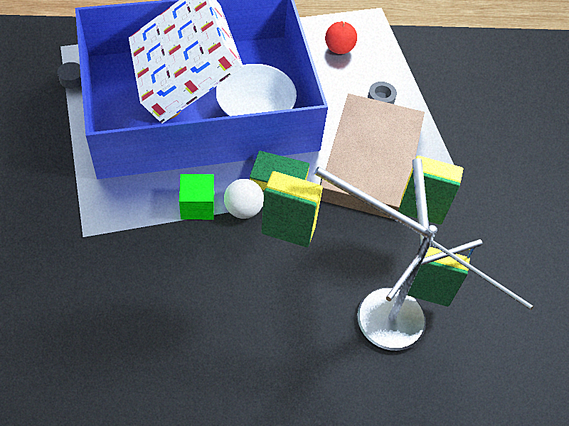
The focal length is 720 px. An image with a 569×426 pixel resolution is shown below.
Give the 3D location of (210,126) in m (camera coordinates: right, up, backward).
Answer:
(-0.122, 0.144, -1.190)

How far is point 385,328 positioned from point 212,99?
54.7 cm

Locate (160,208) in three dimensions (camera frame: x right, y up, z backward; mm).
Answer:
(-211, 8, -1222)

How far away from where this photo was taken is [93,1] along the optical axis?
96.71 inches

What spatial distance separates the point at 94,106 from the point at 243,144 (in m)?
0.302

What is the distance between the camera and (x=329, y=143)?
132.5 cm

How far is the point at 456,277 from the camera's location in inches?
40.45

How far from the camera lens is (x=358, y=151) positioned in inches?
49.90

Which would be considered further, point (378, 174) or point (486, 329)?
point (378, 174)

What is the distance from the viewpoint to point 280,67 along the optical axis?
4.645 ft

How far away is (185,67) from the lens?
1.155 meters

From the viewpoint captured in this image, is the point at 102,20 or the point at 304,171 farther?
the point at 102,20

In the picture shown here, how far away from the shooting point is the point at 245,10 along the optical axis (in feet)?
4.537

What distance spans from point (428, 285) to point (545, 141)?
0.480 meters

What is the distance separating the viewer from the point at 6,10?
2.405m

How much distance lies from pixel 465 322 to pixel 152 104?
2.021 ft

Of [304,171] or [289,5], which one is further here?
[289,5]
